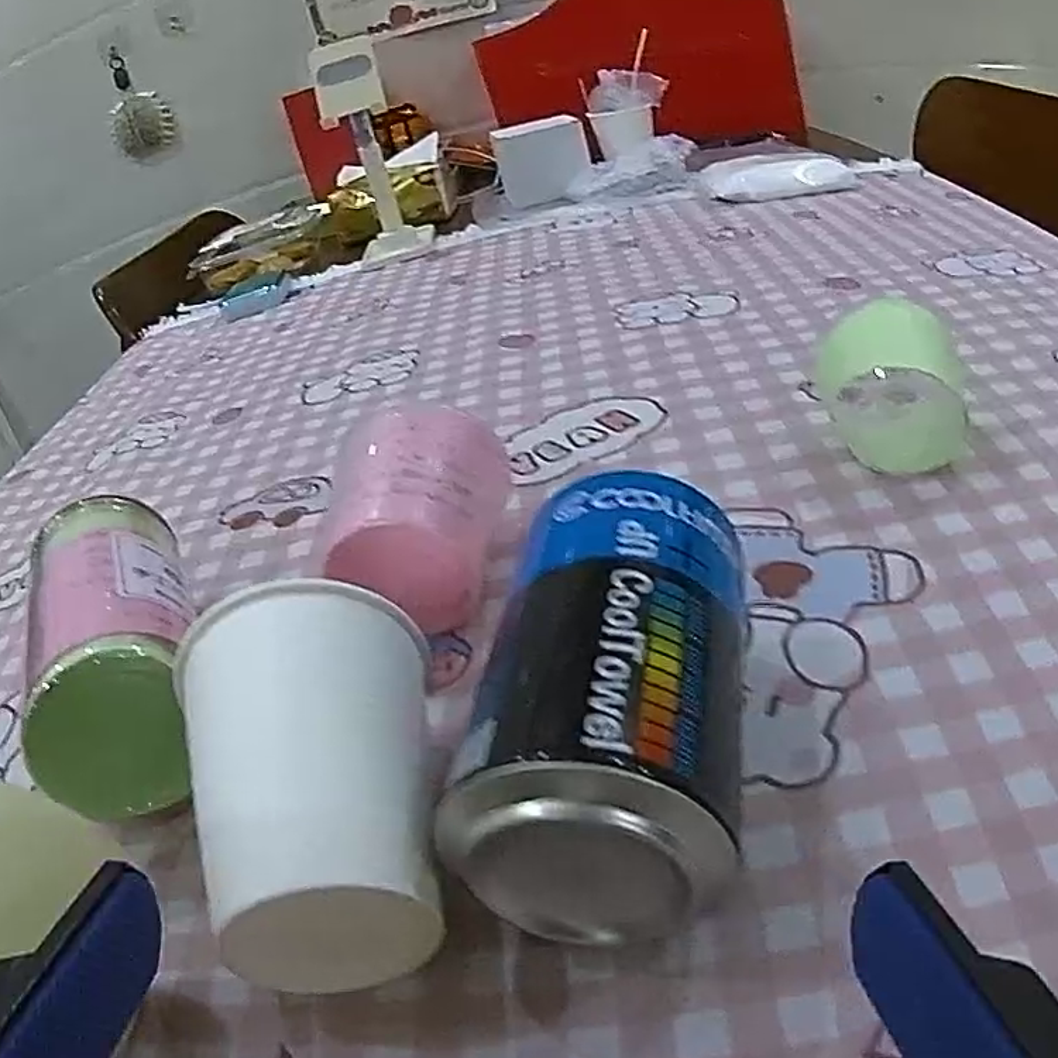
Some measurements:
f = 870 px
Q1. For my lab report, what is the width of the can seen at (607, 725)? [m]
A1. 0.060 meters or so.

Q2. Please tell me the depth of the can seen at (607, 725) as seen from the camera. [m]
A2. That's 0.168 meters.

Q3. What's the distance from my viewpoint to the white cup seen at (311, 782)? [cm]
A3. Its depth is about 18.9 centimeters.

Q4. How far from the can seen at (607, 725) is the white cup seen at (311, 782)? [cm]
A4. It comes to 6.8 centimeters.

